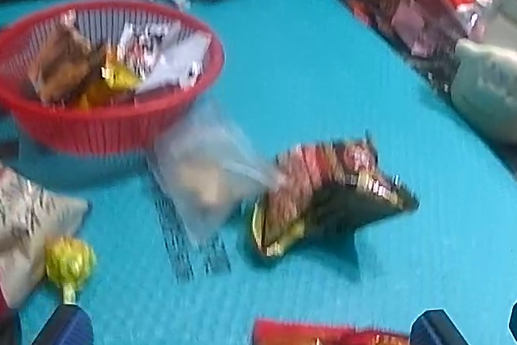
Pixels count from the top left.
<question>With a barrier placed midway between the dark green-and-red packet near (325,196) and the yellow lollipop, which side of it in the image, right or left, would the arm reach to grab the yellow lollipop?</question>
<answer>Left</answer>
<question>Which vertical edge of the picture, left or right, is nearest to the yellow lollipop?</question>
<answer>Left</answer>
